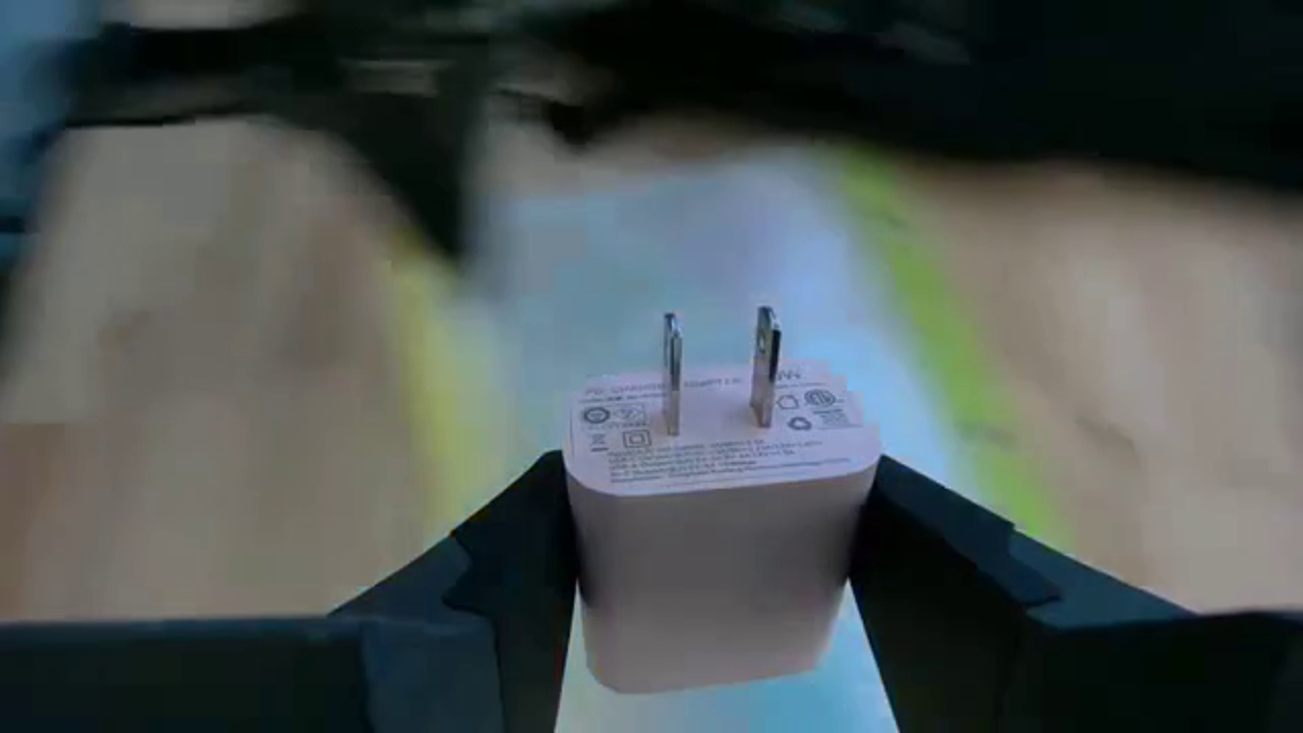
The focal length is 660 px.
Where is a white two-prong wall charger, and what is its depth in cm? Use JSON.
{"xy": [717, 471], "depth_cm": 7.9}
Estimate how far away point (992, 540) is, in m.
0.071
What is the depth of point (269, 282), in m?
0.322
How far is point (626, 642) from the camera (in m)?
0.095
